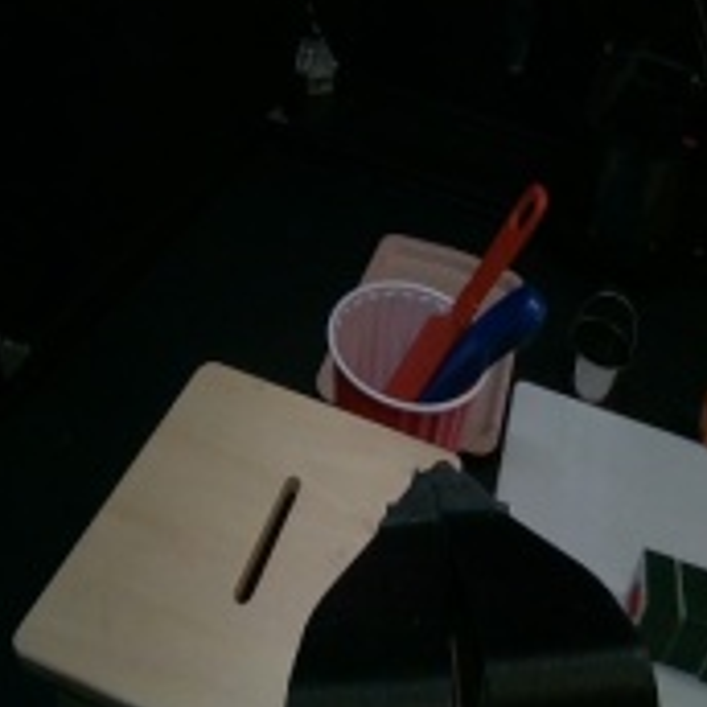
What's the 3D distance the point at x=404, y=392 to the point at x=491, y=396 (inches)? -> approx. 4.9 inches
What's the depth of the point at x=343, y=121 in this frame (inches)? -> approx. 32.4 inches
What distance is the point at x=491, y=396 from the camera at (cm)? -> approx. 49.7 centimetres
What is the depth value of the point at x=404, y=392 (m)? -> approx. 0.400 metres
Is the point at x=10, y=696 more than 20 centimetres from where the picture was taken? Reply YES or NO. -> YES
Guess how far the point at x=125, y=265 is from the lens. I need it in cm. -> approx. 56.3 centimetres
